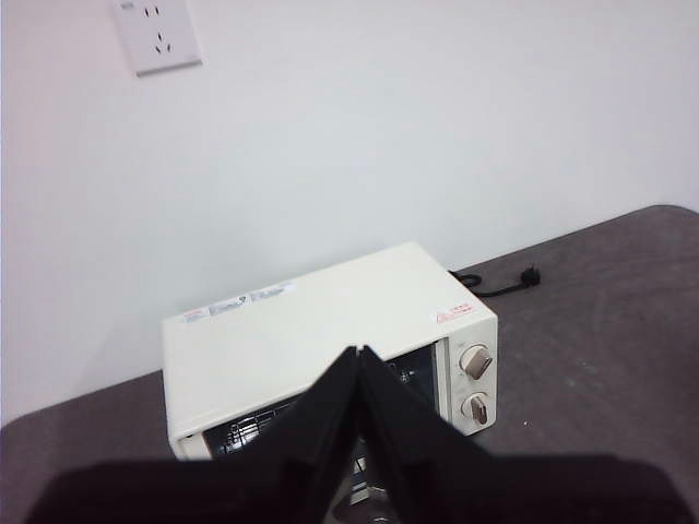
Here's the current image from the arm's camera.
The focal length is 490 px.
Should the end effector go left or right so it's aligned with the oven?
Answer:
left
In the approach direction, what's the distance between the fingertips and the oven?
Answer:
0.377 metres
